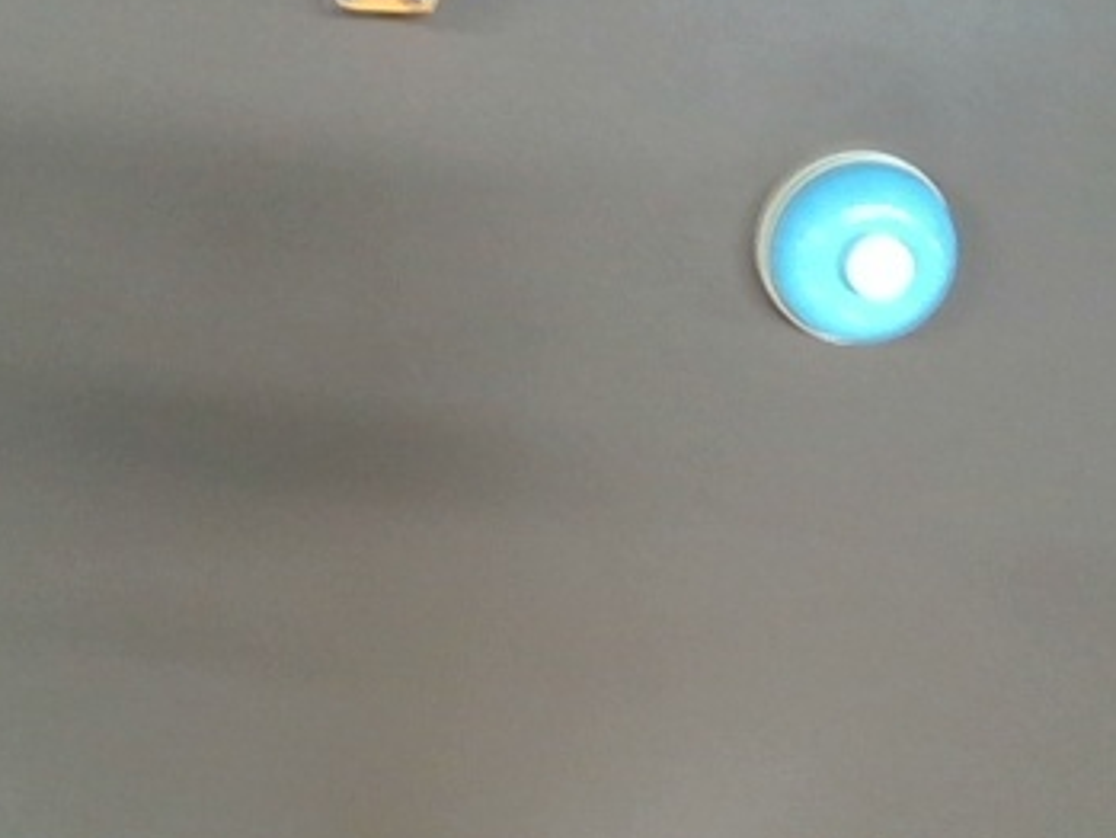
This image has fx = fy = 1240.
* **the glossy blue dome-shaped bell seen at x=858, y=244 - width:** 6.0 centimeters
* **camera range to the glossy blue dome-shaped bell seen at x=858, y=244:** 38.4 centimeters
